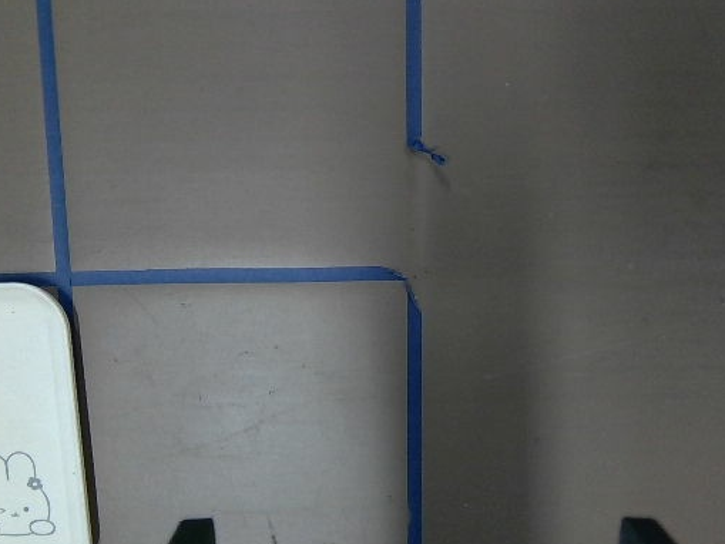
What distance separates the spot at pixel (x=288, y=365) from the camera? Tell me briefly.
Depth: 18.1 inches.
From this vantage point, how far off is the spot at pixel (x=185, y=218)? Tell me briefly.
The depth is 17.8 inches.
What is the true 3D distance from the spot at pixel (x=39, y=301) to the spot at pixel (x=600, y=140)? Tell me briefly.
About 15.6 inches.
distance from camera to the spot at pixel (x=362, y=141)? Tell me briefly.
Around 17.5 inches.
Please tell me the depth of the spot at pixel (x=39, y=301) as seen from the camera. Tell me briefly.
17.9 inches from the camera.
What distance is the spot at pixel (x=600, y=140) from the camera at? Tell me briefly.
The spot at pixel (x=600, y=140) sits about 17.4 inches away.
